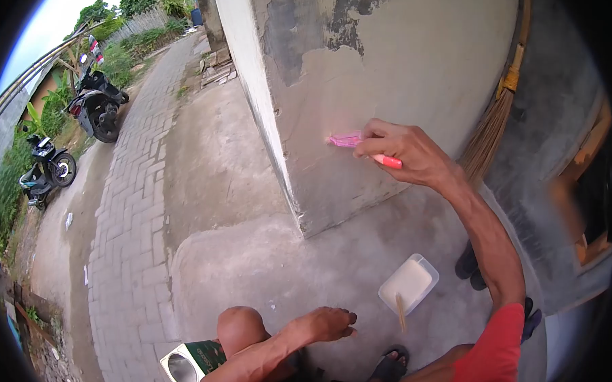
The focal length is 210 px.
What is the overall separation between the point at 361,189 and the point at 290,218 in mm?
390

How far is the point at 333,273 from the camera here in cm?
70.5

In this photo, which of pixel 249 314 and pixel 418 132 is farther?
pixel 249 314

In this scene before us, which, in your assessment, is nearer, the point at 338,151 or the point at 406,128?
the point at 406,128

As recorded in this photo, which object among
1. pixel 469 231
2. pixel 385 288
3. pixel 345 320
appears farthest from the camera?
pixel 385 288

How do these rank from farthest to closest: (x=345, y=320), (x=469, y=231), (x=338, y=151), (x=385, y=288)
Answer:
(x=385, y=288) > (x=338, y=151) > (x=345, y=320) > (x=469, y=231)

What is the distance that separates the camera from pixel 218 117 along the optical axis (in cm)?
144.0

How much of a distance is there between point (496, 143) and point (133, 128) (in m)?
3.038

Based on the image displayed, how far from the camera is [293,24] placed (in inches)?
7.76

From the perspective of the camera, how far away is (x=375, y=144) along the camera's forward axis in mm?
257

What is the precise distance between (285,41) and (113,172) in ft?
7.158

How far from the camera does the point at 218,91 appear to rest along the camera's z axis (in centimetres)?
174.7

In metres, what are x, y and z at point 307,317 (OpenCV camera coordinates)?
(0.004, 0.212, 0.303)

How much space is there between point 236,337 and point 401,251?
2.101 ft

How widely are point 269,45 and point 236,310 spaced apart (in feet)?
1.442

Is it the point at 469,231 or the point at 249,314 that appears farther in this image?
the point at 249,314

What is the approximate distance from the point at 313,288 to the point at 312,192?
1.249 ft

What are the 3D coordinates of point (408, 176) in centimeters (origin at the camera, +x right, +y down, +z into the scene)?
(13.5, -1.9, 25.3)

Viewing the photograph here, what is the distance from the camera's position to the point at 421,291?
0.581 metres

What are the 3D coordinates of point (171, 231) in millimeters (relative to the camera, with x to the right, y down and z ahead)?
(-747, 224, 975)

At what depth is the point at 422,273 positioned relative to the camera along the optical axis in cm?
60.2

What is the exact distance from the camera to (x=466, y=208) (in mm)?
212

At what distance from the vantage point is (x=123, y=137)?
1.670 meters
